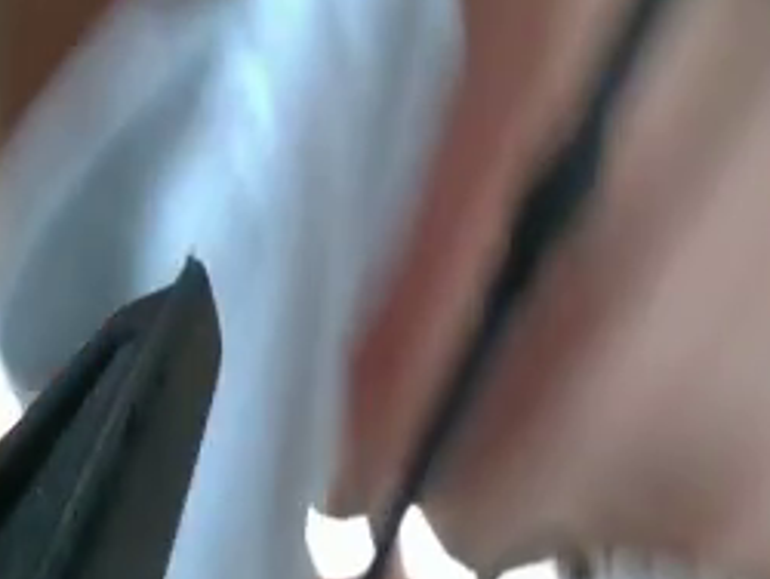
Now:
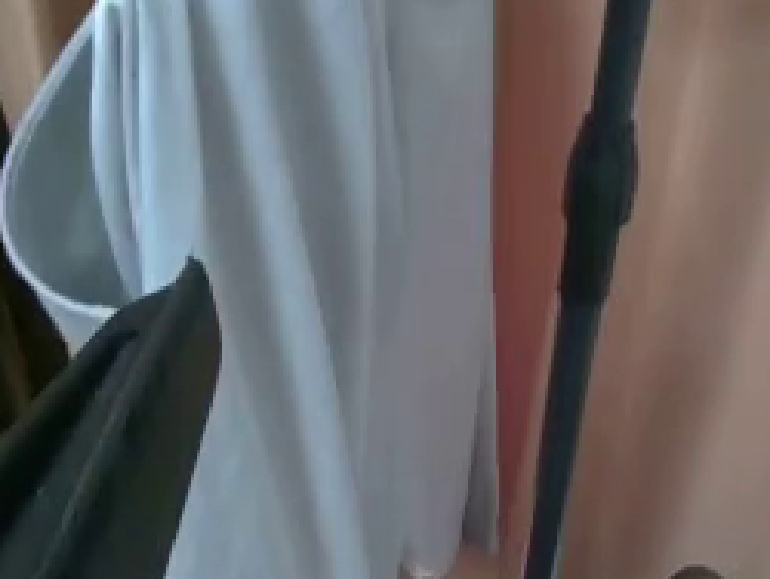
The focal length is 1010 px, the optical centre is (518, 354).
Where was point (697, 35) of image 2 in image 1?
out of view
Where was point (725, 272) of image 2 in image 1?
[662, 221]
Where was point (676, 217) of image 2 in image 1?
[629, 155]
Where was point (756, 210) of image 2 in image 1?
[712, 172]
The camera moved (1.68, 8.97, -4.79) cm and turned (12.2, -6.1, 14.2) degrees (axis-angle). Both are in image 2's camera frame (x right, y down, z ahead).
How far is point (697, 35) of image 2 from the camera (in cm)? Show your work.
Match in image 1: out of view, so can't triangulate
Estimated depth ~ 66.1 cm
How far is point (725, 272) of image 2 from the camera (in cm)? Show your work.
Match in image 1: (662, 221)
Lens distortion: small
Without the rotation = (662, 221) rotated by (-12.2, 6.1, -14.2) degrees = (760, 389)
Disparity in y = 389 - 272 = 117 px
Pixels from centre = 389 - 354 = 35 px
Depth = (focal length * move down - pixels from centre * move ahead) / disparity = (1010 * 8.97 - 35 * (-4.79)) / 117 = (9059.7 - (-167.65)) / 117 = 9227.35 / 117 = 78.9 cm
